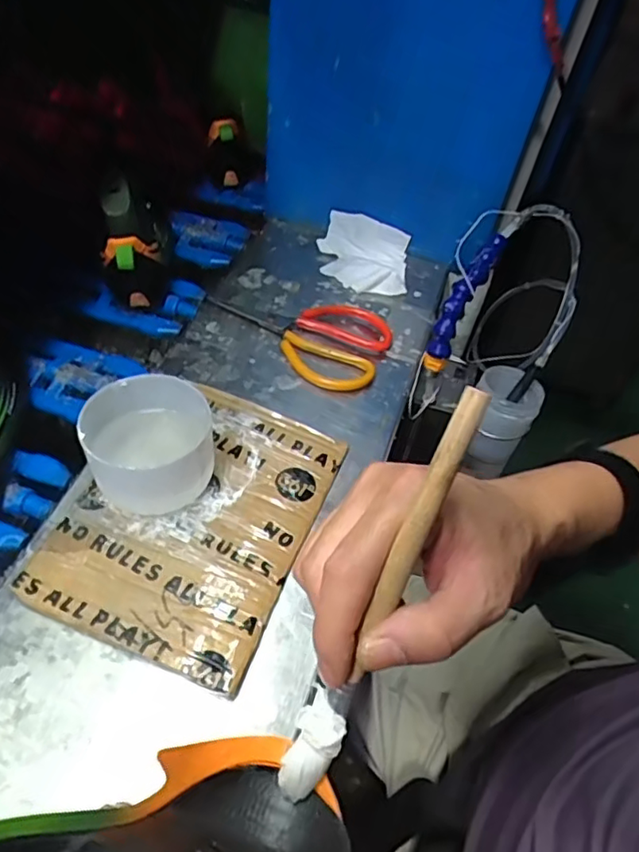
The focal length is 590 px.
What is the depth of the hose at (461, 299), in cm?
59.3
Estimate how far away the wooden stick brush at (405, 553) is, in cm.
22.9
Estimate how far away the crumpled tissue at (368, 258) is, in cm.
70.8
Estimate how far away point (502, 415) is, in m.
0.669
